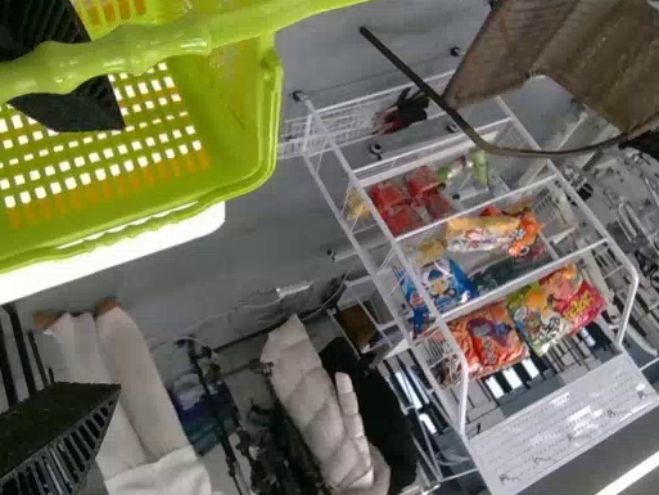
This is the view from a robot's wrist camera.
Q: What's the range from the camera to the spot at 70,172? Use a full sentence.
A: By my estimate, the spot at 70,172 is 40 centimeters from the camera.
Q: Camera-wise, the spot at 359,458 or the spot at 210,111, which is closer? Use a full sentence.
A: Looking at the spot at 359,458 and the spot at 210,111, the camera sits closer to the spot at 210,111.
Q: Which one is closer to the lens, the spot at 186,305 or the spot at 532,277, in this image? Use a full sentence.
A: Comparing how far the spot at 186,305 and the spot at 532,277 are from the camera, the nearer is the spot at 532,277.
Q: Depth to the spot at 16,234, please. Use a full sentence.
A: By my estimate, the spot at 16,234 is 37 centimeters from the camera.
Q: Depth to the spot at 350,306, please. Use a full sentence.
A: The distance from the camera to the spot at 350,306 is 410 centimeters.
Q: What's the as-the-crow-flies distance from the spot at 210,111 to the spot at 532,277? Use a full sentence.
A: The distance from the spot at 210,111 to the spot at 532,277 is 146 centimeters.
Q: So how far is the spot at 350,306 from the spot at 359,458? Use a full sentence.
A: A straight line from the spot at 350,306 to the spot at 359,458 would be 127 centimeters long.
